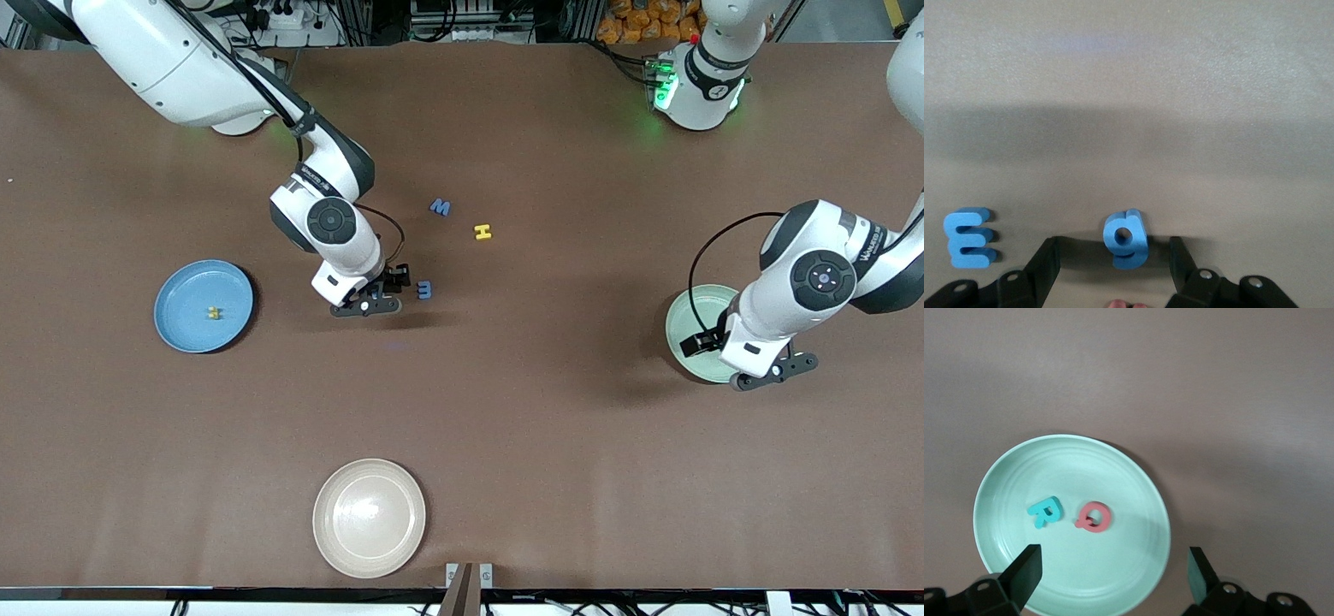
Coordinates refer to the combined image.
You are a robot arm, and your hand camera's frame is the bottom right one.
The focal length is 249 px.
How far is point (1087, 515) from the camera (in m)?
0.26
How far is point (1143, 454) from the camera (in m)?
0.25
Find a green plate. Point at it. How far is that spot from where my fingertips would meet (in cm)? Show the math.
Where the fingertips would meet: pixel (1115, 558), depth ~ 16.4 cm
Green plate: pixel (1135, 475), depth ~ 23.9 cm
Forward = object depth - fingertip depth = 23.9 - 16.4 = 7.5 cm
Right of the fingertips ~ 1.4 cm
Down from the fingertips ~ -5.2 cm
Straight-line distance = sqrt(forward**2 + right**2 + down**2) = sqrt(7.5**2 + 1.4**2 + (-5.2)**2) = 9.2 cm
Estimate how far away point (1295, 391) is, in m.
0.23
